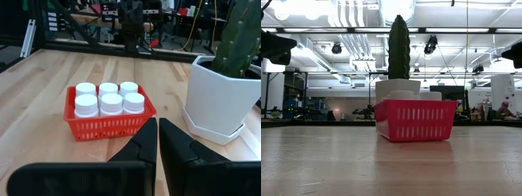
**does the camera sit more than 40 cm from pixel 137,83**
Yes

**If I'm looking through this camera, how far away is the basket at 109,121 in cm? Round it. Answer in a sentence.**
It's 30 cm away.

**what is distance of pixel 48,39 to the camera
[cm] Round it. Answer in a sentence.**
I'd say 74 cm.

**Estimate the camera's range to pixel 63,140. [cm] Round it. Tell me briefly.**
Roughly 32 cm.

